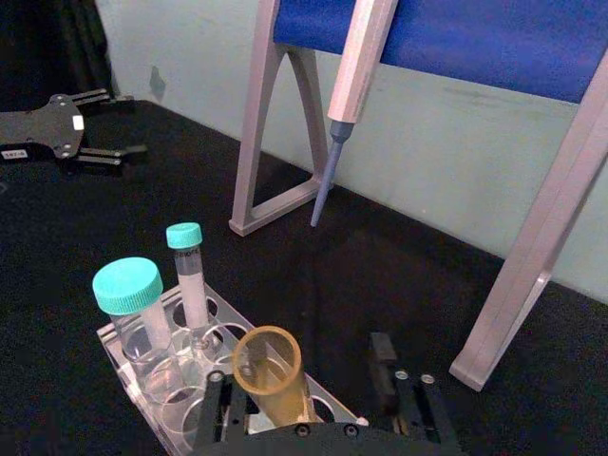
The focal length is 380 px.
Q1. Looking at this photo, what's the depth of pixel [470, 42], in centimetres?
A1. 23.6

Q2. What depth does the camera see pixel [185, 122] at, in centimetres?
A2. 72.4

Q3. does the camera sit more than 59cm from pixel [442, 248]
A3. No.

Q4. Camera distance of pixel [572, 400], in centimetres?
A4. 27.5

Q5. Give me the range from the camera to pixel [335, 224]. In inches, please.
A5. 17.9

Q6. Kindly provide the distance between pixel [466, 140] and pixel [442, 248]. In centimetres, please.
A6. 11.9

